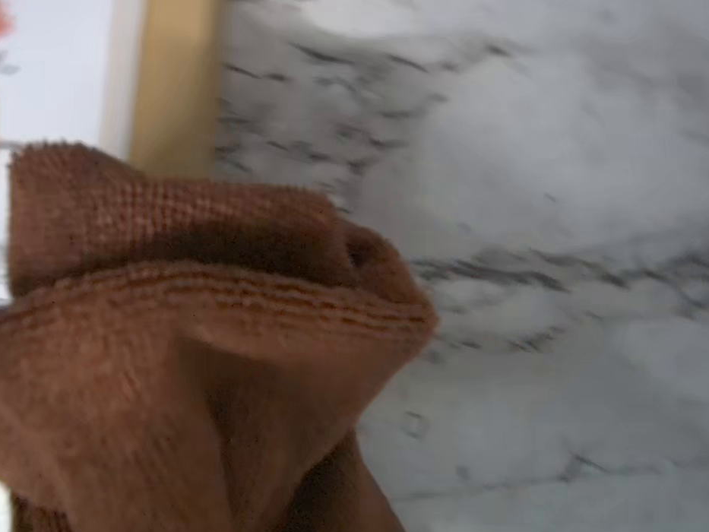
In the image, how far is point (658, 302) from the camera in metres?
0.141

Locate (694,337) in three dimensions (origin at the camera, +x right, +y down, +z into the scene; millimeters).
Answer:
(71, 15, 142)

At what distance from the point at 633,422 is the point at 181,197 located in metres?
0.117

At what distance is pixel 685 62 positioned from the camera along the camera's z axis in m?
0.142

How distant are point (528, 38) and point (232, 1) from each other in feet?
0.233

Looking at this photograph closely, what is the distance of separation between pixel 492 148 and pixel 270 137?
5.2cm

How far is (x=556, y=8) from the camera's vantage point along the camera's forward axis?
0.139 meters

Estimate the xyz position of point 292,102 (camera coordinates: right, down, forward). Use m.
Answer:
(-0.016, -0.039, 0.130)

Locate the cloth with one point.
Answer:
(158, 410)

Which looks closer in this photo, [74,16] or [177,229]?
[177,229]

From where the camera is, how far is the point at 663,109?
0.141 meters

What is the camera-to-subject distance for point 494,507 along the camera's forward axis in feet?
0.448

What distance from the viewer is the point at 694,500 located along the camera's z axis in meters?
0.142

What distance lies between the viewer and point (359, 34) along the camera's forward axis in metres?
0.133

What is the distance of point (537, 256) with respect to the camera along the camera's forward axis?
0.453 feet

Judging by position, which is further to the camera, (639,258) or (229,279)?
(639,258)

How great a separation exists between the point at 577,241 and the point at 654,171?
22mm

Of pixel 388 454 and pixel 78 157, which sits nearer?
pixel 78 157
